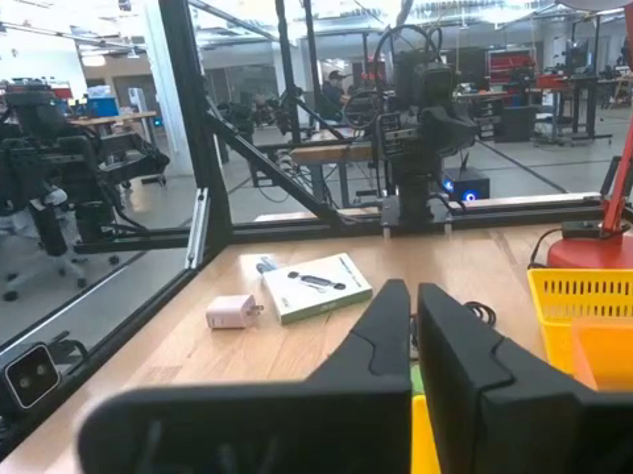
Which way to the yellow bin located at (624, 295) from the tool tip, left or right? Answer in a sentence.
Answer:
The answer is right.
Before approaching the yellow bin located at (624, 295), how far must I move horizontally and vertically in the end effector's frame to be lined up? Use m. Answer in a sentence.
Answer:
It's 0.234 m to the right and 0.151 m down.
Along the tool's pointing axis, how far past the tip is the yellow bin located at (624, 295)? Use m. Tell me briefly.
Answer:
0.287 m more.
